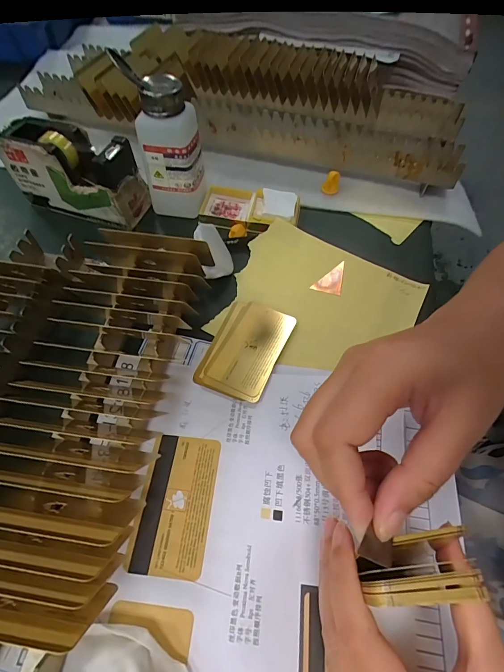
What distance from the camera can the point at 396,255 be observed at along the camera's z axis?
0.380 meters

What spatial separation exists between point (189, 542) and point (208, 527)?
1.4 centimetres

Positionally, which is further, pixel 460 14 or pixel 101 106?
pixel 460 14

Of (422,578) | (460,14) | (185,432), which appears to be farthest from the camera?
(460,14)

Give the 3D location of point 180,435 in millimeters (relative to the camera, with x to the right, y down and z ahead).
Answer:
(-54, 75, 268)

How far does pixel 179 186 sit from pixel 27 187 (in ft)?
0.568

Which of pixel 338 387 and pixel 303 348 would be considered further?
pixel 303 348

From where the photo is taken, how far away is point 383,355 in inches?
6.05

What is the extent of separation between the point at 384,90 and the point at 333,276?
0.330 meters

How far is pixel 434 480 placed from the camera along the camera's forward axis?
0.146 metres

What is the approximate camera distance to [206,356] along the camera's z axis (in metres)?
0.301

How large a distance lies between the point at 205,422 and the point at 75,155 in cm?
30.4

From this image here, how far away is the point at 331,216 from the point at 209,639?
0.392 metres

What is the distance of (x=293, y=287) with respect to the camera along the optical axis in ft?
1.137

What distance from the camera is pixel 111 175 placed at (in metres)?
0.344

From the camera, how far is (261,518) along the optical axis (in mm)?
237

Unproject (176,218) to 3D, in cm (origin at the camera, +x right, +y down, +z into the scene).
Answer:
(-8.4, -13.2, 39.6)

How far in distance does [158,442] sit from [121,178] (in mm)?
262

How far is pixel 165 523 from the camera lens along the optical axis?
23.5 cm

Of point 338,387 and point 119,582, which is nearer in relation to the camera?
point 338,387

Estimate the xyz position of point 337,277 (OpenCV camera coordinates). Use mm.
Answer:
(86, -58, 353)

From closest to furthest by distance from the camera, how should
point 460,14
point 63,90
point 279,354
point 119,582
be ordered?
point 119,582 → point 279,354 → point 63,90 → point 460,14

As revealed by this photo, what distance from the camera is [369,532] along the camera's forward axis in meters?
0.148
